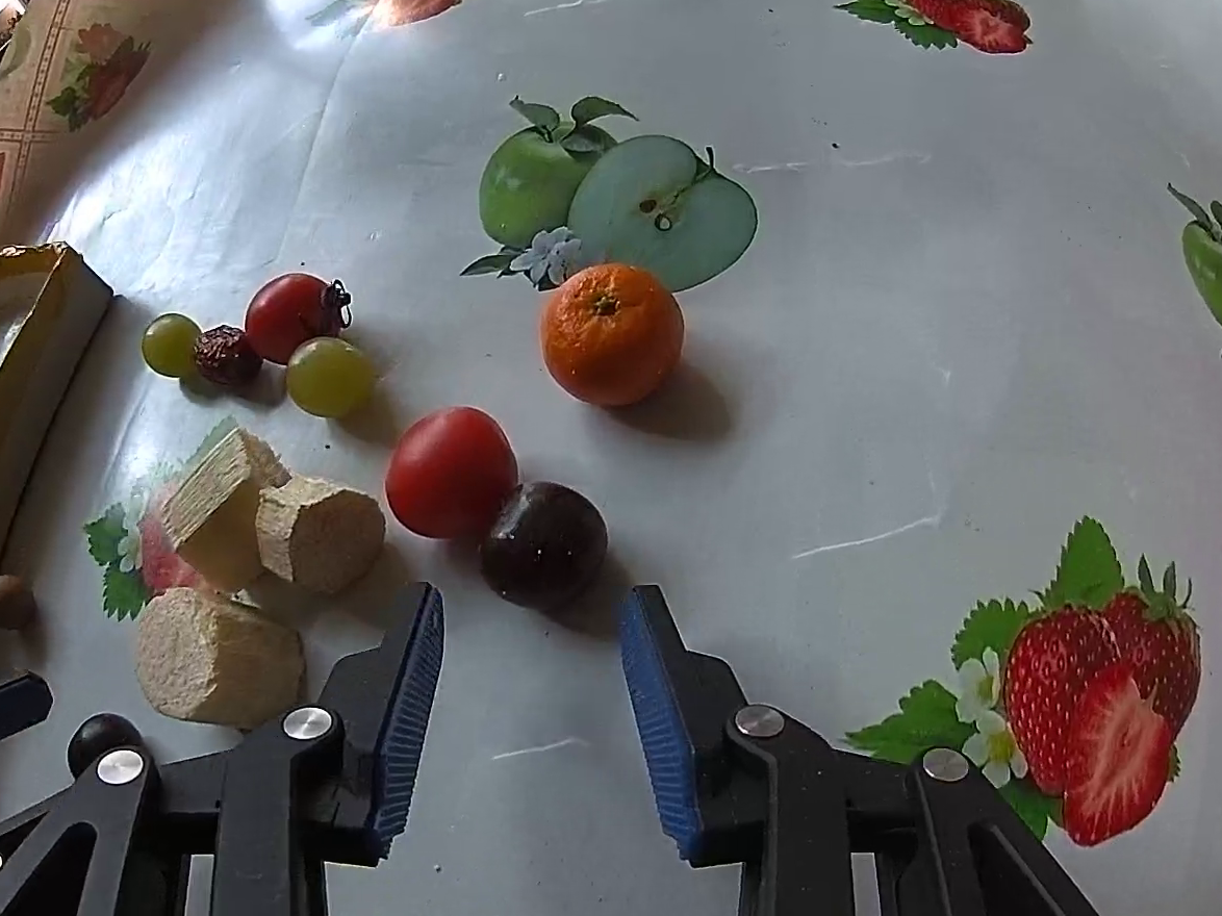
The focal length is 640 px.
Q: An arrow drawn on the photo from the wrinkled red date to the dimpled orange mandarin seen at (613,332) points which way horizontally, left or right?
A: Right.
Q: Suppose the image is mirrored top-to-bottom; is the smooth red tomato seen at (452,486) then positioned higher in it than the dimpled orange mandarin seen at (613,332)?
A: Yes.
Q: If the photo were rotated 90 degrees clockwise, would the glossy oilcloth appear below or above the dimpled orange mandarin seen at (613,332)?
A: Below.
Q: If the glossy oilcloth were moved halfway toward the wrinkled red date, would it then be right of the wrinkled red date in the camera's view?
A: Yes.
